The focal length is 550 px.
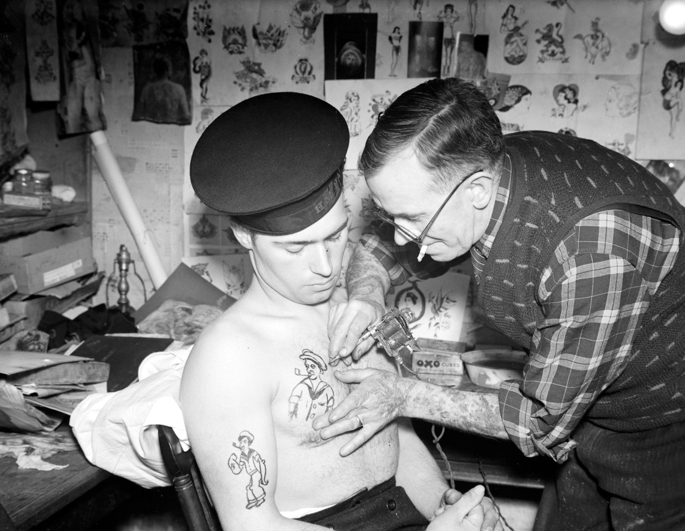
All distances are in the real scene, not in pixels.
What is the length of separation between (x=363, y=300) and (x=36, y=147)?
5.38ft

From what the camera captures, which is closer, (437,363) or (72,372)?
(72,372)

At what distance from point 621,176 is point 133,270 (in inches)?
83.3

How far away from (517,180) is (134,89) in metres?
1.82

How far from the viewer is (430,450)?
1.95 metres

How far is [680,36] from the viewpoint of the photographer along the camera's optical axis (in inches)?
80.2

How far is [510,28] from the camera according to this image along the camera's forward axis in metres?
2.14

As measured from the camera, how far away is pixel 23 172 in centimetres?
209

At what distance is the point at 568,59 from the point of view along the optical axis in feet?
6.98

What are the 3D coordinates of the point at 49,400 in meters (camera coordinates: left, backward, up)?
(0.83, -1.56, -0.38)

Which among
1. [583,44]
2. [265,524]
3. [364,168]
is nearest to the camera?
[265,524]

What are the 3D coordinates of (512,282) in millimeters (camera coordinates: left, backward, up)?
(-419, -1349, -41)

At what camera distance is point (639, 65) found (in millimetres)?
2096

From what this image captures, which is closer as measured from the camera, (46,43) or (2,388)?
(2,388)

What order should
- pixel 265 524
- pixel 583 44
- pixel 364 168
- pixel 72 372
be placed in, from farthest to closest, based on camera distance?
pixel 583 44, pixel 72 372, pixel 364 168, pixel 265 524

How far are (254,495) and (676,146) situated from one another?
2.00m

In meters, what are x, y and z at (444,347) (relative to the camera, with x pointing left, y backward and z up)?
(-0.43, -2.32, -0.35)

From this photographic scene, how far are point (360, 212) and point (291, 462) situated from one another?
131 centimetres

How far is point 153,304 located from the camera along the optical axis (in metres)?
2.48

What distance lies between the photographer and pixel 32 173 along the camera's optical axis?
2125 millimetres

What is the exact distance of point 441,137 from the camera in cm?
124

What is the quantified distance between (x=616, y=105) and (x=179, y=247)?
6.39 ft

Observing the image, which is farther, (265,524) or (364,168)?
(364,168)
